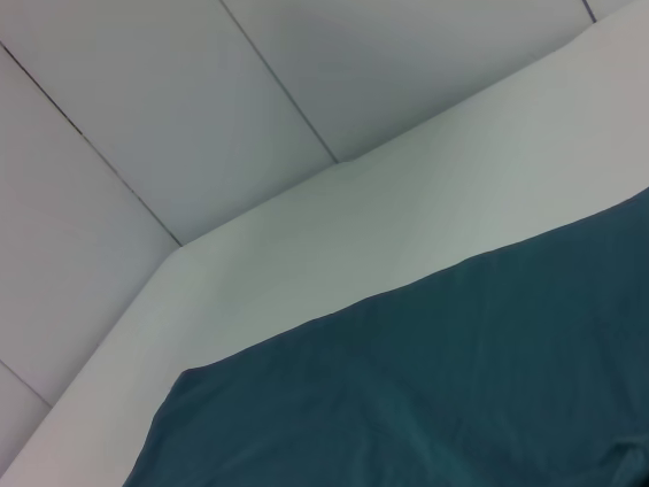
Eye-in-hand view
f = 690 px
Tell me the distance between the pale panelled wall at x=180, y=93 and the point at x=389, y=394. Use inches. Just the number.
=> 27.3
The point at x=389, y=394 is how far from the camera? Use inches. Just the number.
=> 19.8
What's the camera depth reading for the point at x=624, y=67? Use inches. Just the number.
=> 27.0
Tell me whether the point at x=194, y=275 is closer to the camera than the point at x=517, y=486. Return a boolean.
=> false
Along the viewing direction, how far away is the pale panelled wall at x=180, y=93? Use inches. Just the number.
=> 41.4
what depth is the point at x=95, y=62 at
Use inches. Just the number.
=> 42.0
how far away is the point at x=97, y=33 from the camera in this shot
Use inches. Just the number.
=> 40.6
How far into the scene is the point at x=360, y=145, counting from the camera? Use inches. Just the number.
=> 39.2
